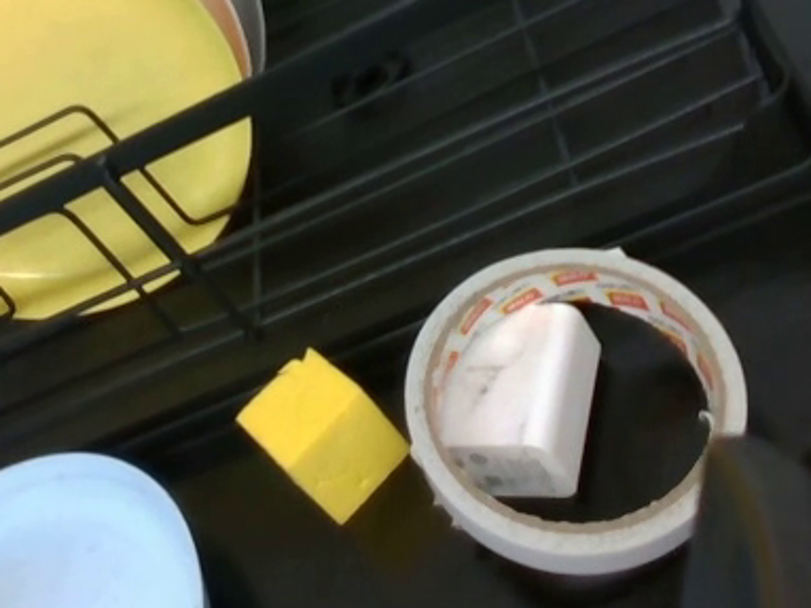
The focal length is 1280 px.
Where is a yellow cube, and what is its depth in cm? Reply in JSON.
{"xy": [310, 420], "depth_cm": 41.7}
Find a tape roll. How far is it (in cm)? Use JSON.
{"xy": [560, 274], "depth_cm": 40.3}
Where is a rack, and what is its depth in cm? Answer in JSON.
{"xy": [526, 56], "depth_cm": 54.2}
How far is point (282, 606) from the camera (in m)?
0.416
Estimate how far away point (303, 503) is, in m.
0.440
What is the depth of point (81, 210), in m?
0.528
